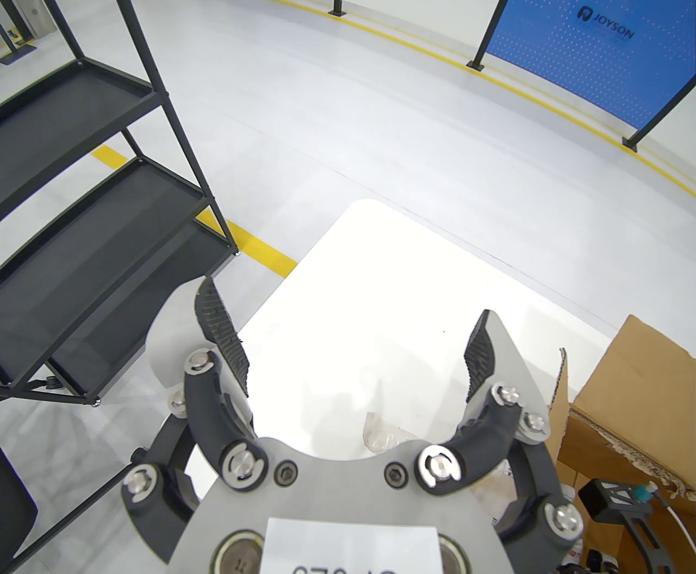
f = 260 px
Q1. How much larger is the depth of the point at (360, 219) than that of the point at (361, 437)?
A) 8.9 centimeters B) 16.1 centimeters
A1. B)

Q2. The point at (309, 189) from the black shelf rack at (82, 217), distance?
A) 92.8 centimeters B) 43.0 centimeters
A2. A)

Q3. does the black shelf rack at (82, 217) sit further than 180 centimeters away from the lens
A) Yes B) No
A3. B)

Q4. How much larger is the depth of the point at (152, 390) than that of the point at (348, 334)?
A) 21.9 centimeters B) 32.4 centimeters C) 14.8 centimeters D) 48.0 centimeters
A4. D)

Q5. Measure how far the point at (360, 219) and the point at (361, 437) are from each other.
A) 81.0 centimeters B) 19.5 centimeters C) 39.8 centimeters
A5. C)

